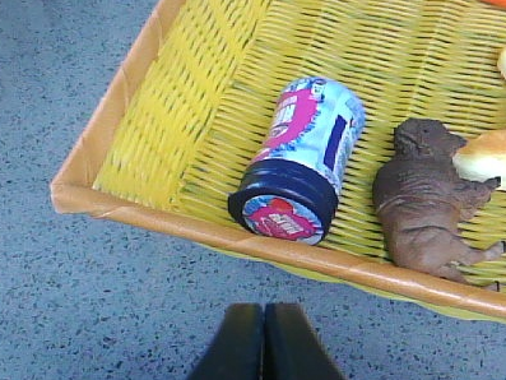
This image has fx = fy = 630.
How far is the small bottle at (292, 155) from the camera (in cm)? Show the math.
Physical size ≈ 4.1 cm
Edge pixels: (265, 142), (342, 181)
Size in the image = √((342 − 265)² + (181 − 142)²) = 86 px
Distance = focal length × physical size ÷ size in the image = 630 × 4.1 ÷ 86 = 30.0 cm
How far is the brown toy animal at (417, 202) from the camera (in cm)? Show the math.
Physical size ≈ 5.7 cm
Edge pixels: (375, 208), (490, 194)
Size in the image = √((490 − 375)² + (208 − 194)²) = 116 px
Distance = focal length × physical size ÷ size in the image = 630 × 5.7 ÷ 116 = 31.0 cm
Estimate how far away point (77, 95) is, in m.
0.382
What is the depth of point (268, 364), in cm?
9.4
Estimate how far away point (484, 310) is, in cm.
23.0
